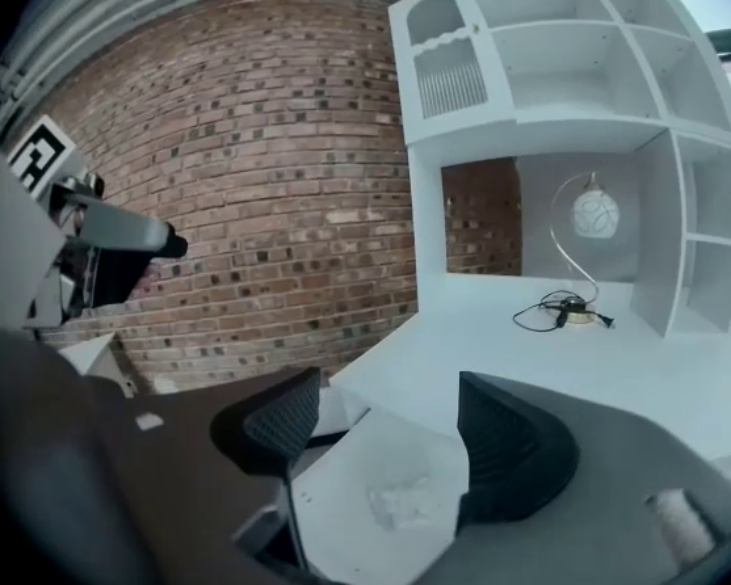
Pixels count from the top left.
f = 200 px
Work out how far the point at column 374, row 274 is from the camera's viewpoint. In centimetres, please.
78 centimetres
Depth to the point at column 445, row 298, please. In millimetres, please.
679 millimetres
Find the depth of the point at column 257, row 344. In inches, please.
30 inches
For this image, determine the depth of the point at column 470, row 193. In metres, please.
0.76 metres
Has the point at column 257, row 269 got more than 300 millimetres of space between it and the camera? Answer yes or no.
Yes
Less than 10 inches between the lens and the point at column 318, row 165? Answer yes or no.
No
